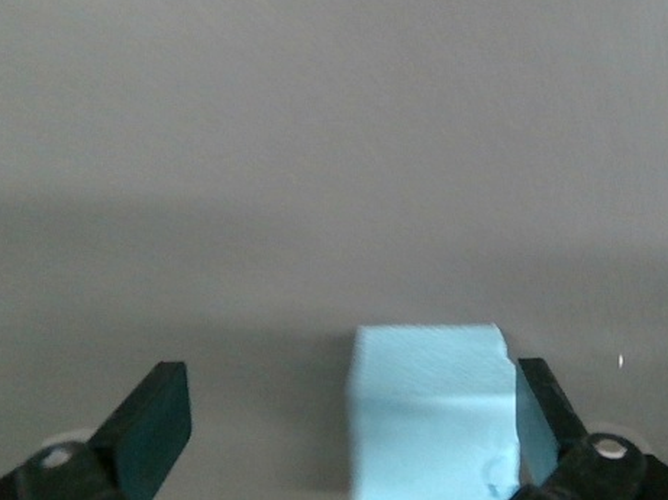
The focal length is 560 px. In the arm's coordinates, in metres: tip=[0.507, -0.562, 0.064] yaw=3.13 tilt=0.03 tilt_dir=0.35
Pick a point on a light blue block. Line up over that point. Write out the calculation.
Light blue block: at (429, 389)
Going straight down, the gripper lands at: (370, 311)
Gap right in the image ≈ 0.023 m
Gap up in the image ≈ -0.021 m
Image right, in the arm's axes = (cos(yaw), sin(yaw)) = (cos(3.13), sin(3.13)) = (-1.000, 0.012)
Image up, in the arm's axes = (-sin(yaw), cos(yaw)) = (-0.012, -1.000)
Move = gap right * image right + gap up * image up = 0.023 * (-1.000, 0.012) + (-0.021) * (-0.012, -1.000) = (-0.023, 0.021) m
Goal = tip + move = (0.507, -0.562) + (-0.023, 0.021) = (0.484, -0.541) m
Distance to move = sqrt((-0.023)^2 + 0.021^2) = 0.031 m
Lined up before the move (within 0.02 m)? 0.031 >= 0.02, so no
